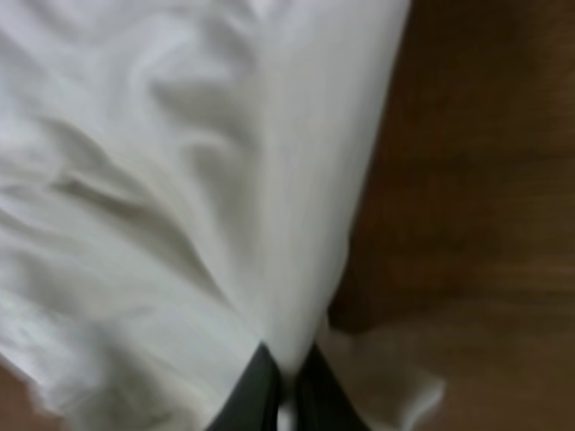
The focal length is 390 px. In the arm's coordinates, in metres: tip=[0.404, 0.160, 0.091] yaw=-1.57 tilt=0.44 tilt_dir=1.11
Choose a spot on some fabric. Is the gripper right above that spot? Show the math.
Fabric: pixel (155, 180)
Spot straight below the gripper: (376, 243)
Offset right in the picture ≈ -0.131 m
Offset up in the picture ≈ 0.022 m
Picture right, in the arm's axes = (cos(yaw), sin(yaw)) = (cos(-1.57), sin(-1.57)) = (0.001, -1.000)
Picture up, in the arm's axes = (-sin(yaw), cos(yaw)) = (1.000, 0.001)
Move = offset right * picture right + offset up * picture up = -0.131 * (0.001, -1.000) + 0.022 * (1.000, 0.001) = (0.022, 0.131) m
Target = tip + move = (0.404, 0.160) + (0.022, 0.131) = (0.426, 0.291) m
Length of the move = sqrt(0.022^2 + 0.131^2) = 0.133 m
Lined up (within 0.02 m)? 0.133 >= 0.02, so no
